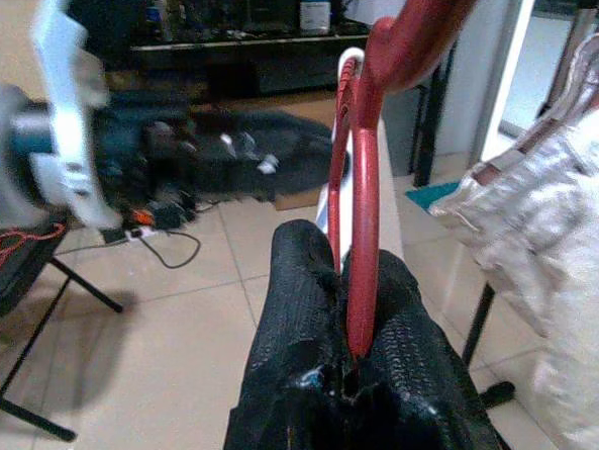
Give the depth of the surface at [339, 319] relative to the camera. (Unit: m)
0.064
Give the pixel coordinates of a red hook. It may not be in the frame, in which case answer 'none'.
[363, 190]
